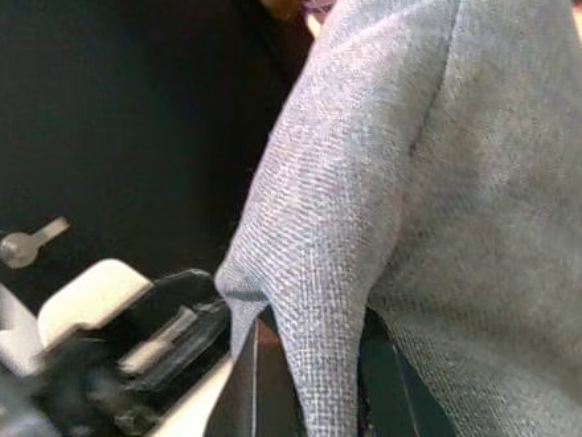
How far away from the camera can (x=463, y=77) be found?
12.1cm

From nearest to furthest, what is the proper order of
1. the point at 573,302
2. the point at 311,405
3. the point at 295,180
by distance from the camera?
the point at 311,405 < the point at 295,180 < the point at 573,302

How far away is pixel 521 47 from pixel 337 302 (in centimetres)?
9.1

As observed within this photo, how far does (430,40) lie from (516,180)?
3.7 centimetres

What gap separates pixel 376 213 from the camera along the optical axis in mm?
91

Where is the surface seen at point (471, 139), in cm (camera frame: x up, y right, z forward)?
(1.7, 3.9, 12.0)

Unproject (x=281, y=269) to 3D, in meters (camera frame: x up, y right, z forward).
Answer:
(-0.008, -0.002, 0.086)

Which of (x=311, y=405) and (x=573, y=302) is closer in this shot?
(x=311, y=405)

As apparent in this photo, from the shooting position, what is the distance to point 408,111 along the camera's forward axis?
110 mm

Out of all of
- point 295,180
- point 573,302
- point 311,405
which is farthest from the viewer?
point 573,302

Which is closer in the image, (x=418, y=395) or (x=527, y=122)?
(x=418, y=395)

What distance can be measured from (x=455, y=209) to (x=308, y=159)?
37 millimetres

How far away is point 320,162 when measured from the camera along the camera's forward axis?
0.097 metres

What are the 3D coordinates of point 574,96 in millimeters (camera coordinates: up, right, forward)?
(32, 74, 145)

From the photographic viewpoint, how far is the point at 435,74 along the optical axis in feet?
0.388

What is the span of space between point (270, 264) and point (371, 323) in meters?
0.019

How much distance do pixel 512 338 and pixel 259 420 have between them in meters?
0.068

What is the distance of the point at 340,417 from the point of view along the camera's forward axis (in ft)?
0.233

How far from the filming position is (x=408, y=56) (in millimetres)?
117

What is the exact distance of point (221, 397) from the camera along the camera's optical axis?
0.075m

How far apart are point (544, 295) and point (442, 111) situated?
4.6cm

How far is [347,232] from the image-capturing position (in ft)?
0.285

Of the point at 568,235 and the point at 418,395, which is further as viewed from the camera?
the point at 568,235
